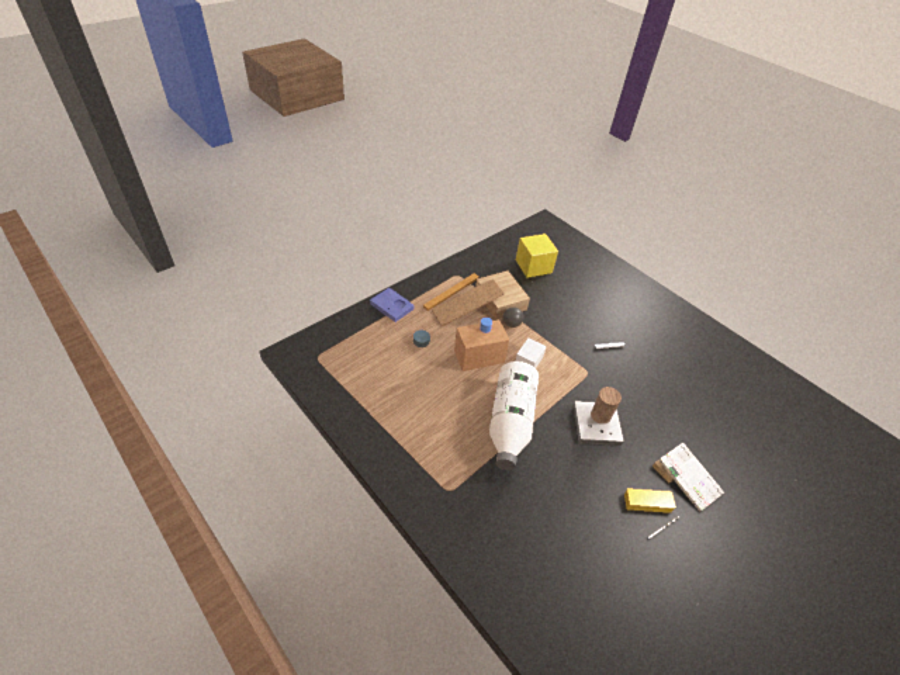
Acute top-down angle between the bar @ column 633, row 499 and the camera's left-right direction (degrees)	3
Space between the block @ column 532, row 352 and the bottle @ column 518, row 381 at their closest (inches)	1.4
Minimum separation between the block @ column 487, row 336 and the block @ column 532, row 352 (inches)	0.7
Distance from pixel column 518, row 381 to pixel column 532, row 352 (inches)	4.3
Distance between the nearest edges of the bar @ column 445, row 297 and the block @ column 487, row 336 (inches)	4.4
